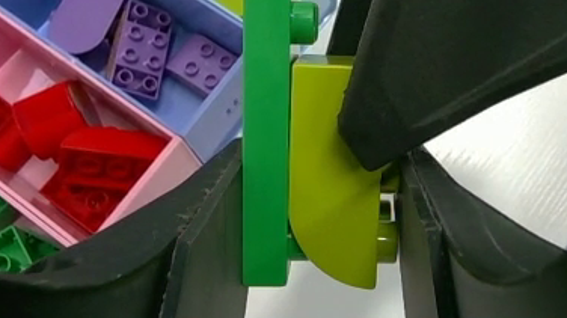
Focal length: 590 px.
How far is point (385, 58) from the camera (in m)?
0.109
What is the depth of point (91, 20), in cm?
38.5
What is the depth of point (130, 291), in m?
0.063
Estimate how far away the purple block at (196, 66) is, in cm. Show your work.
Actual size ~ 3.4 cm
Endpoints: (185, 84), (214, 42)
Size in pixels = sqrt((214 - 185)**2 + (84 - 42)**2) = 51 px
Distance = focal length * actual size / size in pixels = 590 * 3.4 / 51 = 39.3 cm
